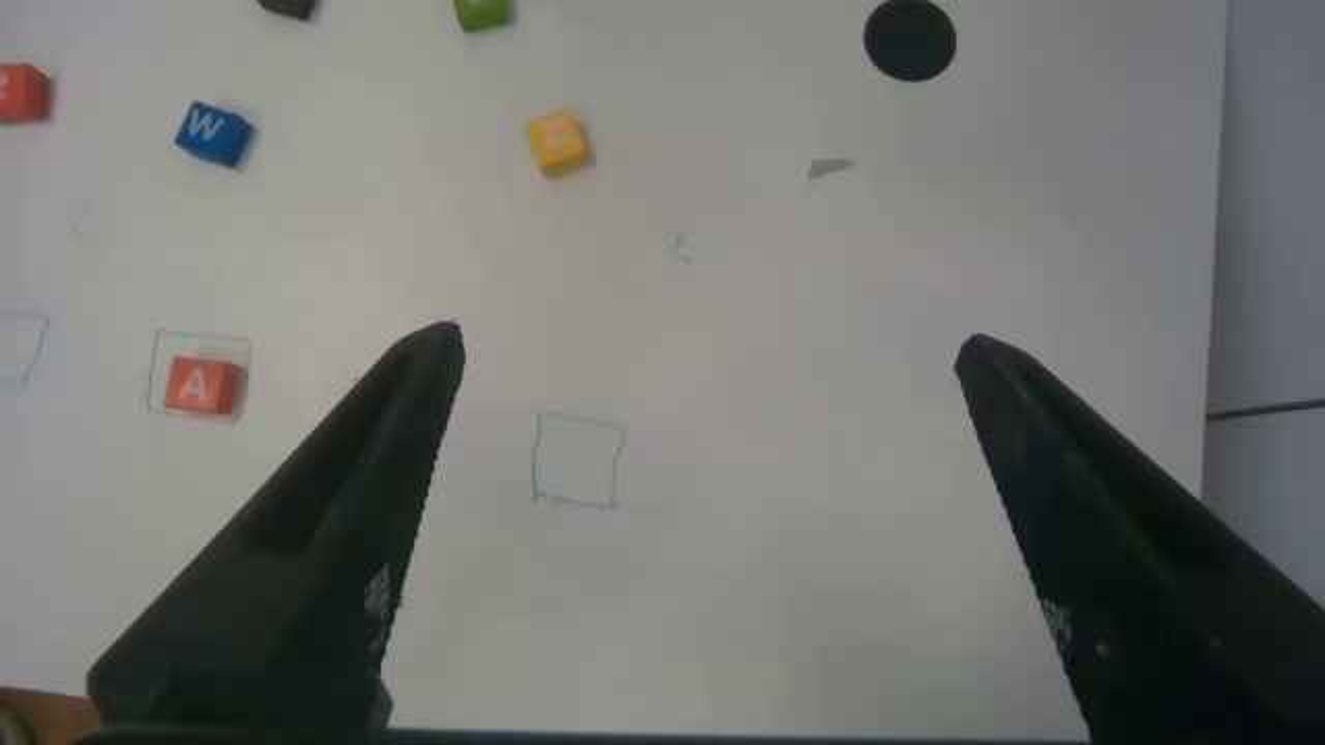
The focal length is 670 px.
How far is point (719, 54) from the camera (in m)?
0.423
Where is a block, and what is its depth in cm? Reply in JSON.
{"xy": [214, 131], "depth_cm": 39.7}
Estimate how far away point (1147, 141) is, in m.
0.417
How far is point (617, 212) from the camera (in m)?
0.408
